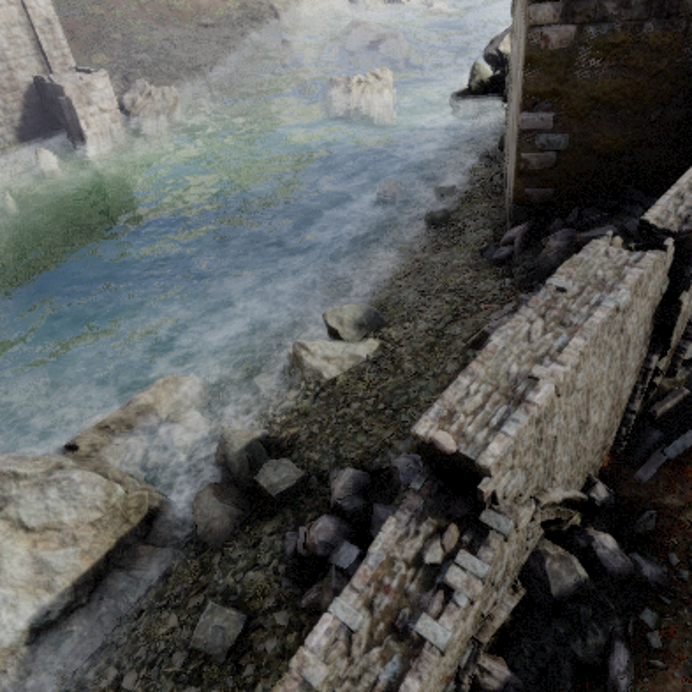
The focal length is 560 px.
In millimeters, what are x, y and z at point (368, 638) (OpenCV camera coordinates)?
(192, 2389, 4681)

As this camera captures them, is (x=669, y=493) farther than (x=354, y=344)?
No

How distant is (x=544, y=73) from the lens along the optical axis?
11614mm

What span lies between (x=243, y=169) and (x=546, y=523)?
2161 centimetres

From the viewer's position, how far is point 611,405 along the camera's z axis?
7.17 metres

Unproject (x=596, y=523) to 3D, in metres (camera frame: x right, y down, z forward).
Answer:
(3.09, 2.18, 6.97)

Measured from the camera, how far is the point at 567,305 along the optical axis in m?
6.18

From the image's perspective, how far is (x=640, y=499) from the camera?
728 centimetres

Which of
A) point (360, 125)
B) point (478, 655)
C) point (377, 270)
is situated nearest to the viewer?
point (478, 655)

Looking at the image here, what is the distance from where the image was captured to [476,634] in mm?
5510

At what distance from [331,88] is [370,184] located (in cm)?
951

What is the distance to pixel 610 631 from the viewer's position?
20.3ft

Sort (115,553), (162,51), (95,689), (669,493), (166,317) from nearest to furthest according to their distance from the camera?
1. (669,493)
2. (95,689)
3. (115,553)
4. (166,317)
5. (162,51)

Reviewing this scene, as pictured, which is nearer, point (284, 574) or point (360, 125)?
point (284, 574)

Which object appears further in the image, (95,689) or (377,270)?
(377,270)

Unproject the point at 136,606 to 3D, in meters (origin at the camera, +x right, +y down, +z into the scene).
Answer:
(-3.24, 4.03, 8.87)

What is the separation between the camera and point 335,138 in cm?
2590

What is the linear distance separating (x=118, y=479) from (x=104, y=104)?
884 inches

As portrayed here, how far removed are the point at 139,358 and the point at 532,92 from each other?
1224 centimetres

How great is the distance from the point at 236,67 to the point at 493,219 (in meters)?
25.0

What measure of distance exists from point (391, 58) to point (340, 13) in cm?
1569

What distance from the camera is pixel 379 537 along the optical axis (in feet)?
16.5

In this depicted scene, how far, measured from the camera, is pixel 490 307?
36.8 ft
